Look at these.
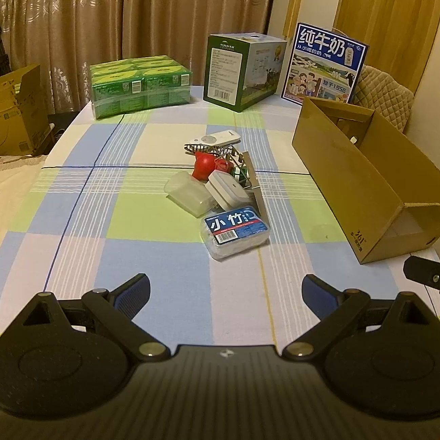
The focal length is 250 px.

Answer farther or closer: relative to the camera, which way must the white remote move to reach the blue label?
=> closer
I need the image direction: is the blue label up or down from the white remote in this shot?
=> down
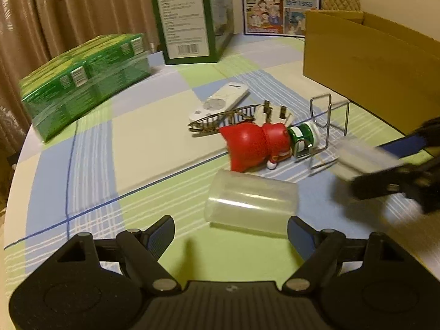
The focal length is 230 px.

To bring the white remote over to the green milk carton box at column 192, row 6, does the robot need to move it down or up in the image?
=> up
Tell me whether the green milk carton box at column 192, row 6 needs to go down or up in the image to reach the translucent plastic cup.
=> down
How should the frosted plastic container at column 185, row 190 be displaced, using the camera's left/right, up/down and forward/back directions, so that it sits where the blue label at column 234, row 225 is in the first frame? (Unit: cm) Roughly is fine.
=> right: 8 cm, then down: 5 cm, then back: 6 cm
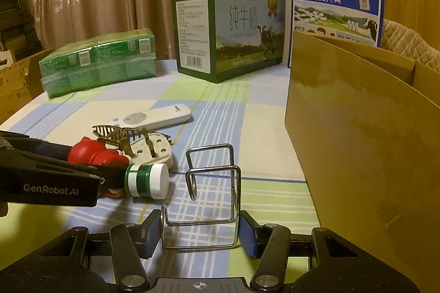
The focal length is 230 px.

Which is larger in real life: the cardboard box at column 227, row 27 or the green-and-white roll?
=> the cardboard box
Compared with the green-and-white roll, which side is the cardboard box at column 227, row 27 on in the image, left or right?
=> right
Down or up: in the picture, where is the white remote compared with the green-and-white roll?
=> up
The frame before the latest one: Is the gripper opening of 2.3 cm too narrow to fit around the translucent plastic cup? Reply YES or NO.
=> YES
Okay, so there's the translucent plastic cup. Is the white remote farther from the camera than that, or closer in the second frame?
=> farther
